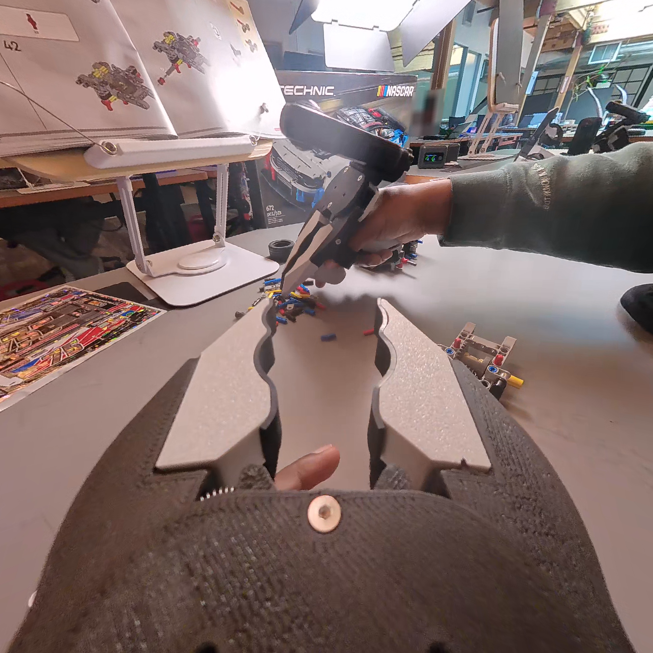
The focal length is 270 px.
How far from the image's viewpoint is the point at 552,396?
213 millimetres

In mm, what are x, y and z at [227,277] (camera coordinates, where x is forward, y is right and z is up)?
(399, -144, 72)

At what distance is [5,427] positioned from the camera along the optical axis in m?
0.204

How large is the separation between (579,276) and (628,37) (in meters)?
7.162

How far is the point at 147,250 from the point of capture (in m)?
2.250

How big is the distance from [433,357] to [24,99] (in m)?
0.368

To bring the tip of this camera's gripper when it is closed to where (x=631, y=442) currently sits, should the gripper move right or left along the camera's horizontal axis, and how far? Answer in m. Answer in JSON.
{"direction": "right", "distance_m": 0.200}

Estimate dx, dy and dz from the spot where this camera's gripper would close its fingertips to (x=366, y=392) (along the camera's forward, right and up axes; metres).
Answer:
(0.068, 0.032, -0.068)

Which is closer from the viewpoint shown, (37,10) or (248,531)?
(248,531)

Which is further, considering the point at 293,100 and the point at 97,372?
the point at 293,100

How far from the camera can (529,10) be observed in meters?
4.425

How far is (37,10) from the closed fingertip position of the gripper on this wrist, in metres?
0.353

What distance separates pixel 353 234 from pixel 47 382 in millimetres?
306

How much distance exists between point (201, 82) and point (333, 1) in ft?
1.208

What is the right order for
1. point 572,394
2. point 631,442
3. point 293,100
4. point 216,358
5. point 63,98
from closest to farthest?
1. point 216,358
2. point 631,442
3. point 572,394
4. point 63,98
5. point 293,100

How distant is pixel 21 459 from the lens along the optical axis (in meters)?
0.183

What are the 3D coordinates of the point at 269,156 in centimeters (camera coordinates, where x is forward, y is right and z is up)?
(53.5, -11.1, 33.1)

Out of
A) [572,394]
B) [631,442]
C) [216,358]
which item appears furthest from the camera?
[572,394]

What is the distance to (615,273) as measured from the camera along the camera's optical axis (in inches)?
14.81

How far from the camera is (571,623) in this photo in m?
0.039

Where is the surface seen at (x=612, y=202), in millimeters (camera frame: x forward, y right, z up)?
(237, 247, 107)

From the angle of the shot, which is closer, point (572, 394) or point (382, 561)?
point (382, 561)

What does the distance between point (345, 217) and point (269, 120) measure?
0.968ft

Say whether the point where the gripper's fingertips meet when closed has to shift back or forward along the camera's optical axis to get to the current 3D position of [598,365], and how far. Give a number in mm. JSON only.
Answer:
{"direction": "forward", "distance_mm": 85}

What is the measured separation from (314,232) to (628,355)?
32.2 cm

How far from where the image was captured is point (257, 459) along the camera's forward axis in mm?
70

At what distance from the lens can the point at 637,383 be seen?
0.219 m
